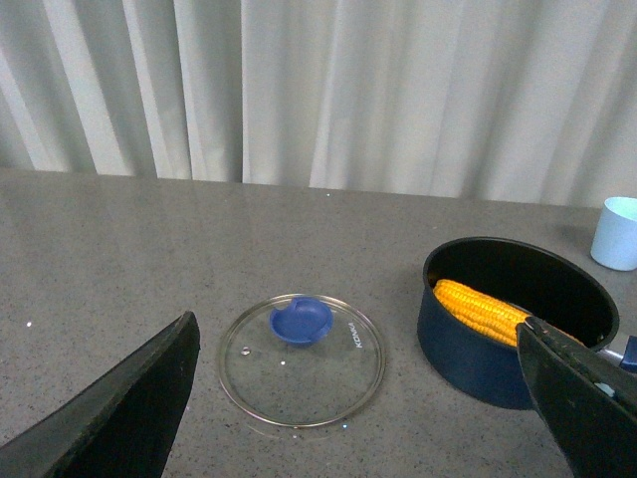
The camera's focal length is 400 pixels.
- Which way should you move, and how far in each direction, so you point directly at the lid, in centimetres?
- Approximately 2.6 centimetres to the left and 23.2 centimetres down.
- Determine whether the pot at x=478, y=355 is within 12 centimetres of the end-effector fingertips. (Y/N)
- N.
- Left/right offset of the corn with respect to the end effector, in centimetres?
- 14.9 centimetres to the right.
- How far ahead of the fingertips is the corn, measured along the gripper's pointing direction, in centimetres?
- About 22.1 centimetres.
- What forward advance puts the fingertips level with the lid, in centimetres?
- 21.3 centimetres or so.
